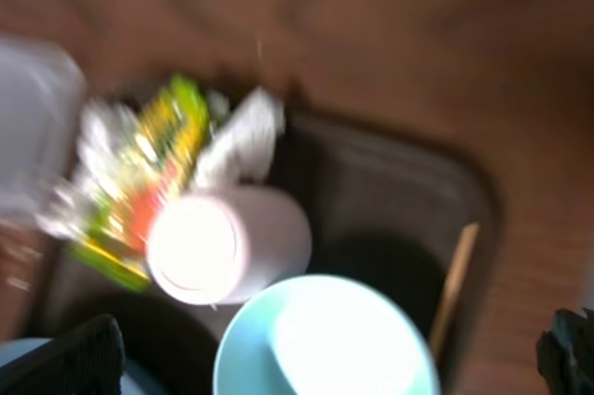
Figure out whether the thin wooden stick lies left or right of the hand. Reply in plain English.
To line up with the thin wooden stick, the gripper must shift right.
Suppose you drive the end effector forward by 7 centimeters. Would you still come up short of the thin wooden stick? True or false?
True
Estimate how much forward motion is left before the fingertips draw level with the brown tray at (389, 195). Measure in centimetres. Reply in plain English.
Projected onto the approach axis, the distance from the fingertips to the brown tray comes to 17.6 centimeters.
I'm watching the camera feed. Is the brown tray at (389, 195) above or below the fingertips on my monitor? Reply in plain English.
The brown tray at (389, 195) appears above the fingertips in the picture.
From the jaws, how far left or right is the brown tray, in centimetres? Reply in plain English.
Lining my fingers up with the brown tray takes a sideways move of 3.9 centimeters to the right.
